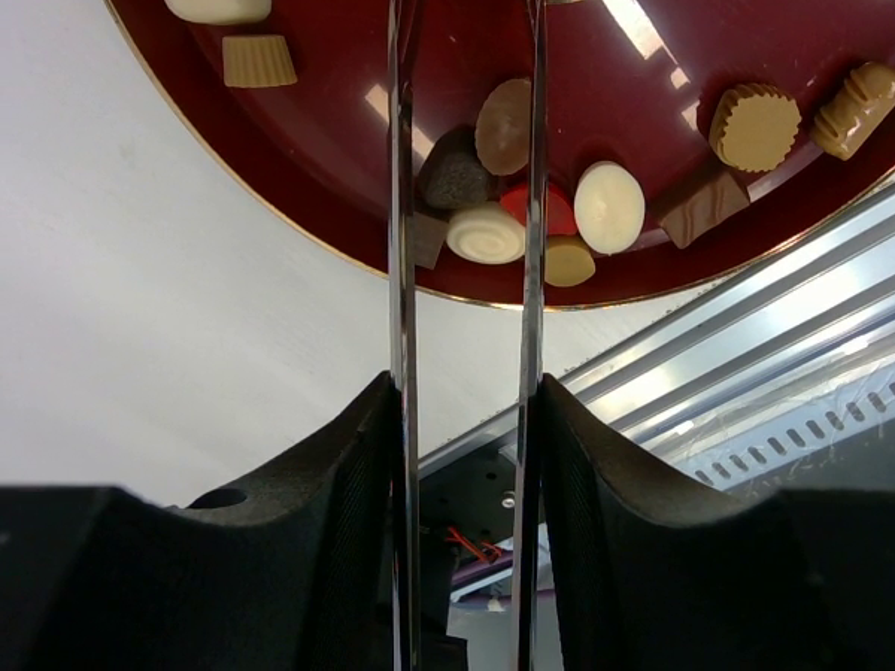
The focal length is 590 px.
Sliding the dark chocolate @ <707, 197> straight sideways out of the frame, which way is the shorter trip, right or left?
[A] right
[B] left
A
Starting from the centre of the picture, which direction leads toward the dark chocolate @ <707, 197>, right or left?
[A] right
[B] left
A
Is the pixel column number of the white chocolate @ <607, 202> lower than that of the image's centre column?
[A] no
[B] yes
A
